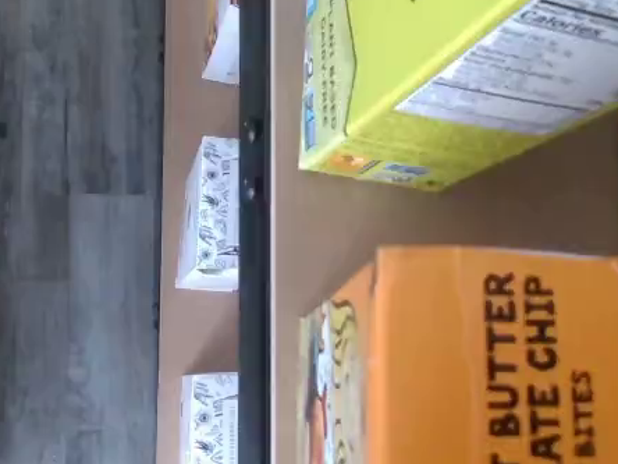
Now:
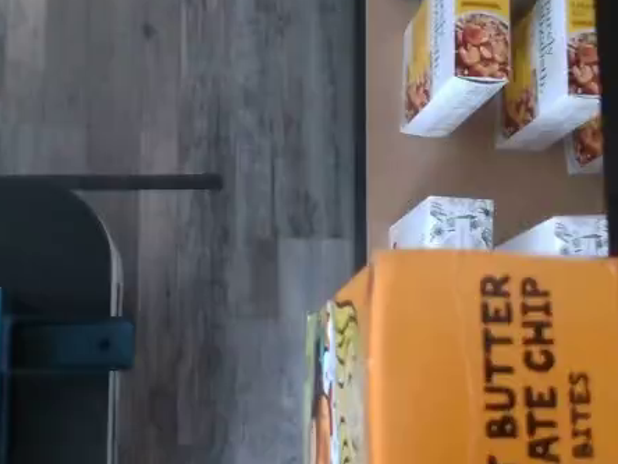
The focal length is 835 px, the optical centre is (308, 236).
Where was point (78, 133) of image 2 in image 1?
out of view
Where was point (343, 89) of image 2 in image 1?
[147, 34]
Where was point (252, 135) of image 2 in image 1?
[42, 80]
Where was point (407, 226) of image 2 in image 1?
[191, 174]
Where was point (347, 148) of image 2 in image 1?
[151, 97]
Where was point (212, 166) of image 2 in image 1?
out of view
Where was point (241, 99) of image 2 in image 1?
[30, 40]
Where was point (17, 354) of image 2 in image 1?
out of view
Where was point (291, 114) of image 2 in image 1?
[88, 59]
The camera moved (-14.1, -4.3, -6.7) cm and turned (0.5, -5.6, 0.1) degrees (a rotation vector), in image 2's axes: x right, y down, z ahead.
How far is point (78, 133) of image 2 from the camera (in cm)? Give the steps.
Same point in image 1: out of view, so can't triangulate
Depth ~ 104.9 cm
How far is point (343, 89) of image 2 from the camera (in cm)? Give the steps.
Same point in image 1: (147, 34)
Lens distortion: small
Without the rotation = (147, 34) rotated by (-0.5, 5.6, -0.1) degrees = (230, 45)
Disparity in x = 230 - 343 = -113 px
Pixels from centre = 230 - 308 = -78 px
Depth = (focal length * move right - pixels from centre * move ahead) / disparity = (835 * (-14.1) - (-78) * (-6.7)) / (-113) = (-11773.5 - 522.6) / (-113) = -12296.1 / (-113) = 108.8 cm
